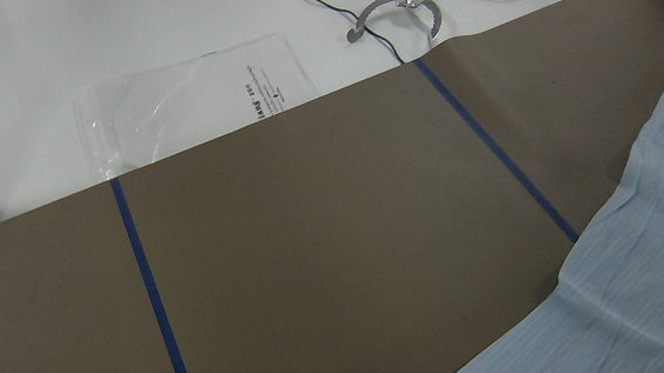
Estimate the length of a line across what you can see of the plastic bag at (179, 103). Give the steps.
Actual size ≈ 33.2 cm
Endpoints: (83, 139), (298, 59)
Size in the image = √((298 − 83)² + (139 − 59)²) = 229 px
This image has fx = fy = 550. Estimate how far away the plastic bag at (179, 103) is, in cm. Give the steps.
Depth = focal length × actual size ÷ size in the image = 550 × 33.2 ÷ 229 = 79.7 cm
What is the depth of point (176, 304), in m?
0.533
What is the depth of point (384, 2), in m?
0.843
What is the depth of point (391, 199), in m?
0.574
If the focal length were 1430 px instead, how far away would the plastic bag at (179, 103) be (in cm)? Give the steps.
Depth = focal length × actual size ÷ size in the image = 1430 × 33.2 ÷ 229 = 207.3 cm
